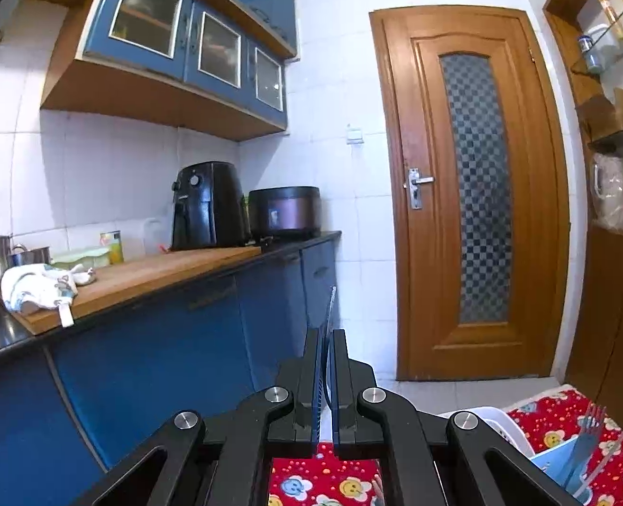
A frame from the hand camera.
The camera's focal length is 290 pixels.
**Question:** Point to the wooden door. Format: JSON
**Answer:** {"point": [472, 192]}

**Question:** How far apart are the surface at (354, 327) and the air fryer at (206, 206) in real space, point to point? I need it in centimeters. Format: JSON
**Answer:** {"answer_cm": 94.8}

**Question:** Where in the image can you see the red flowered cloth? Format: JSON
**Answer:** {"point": [325, 500]}

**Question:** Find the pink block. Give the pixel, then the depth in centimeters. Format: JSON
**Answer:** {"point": null, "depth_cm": null}

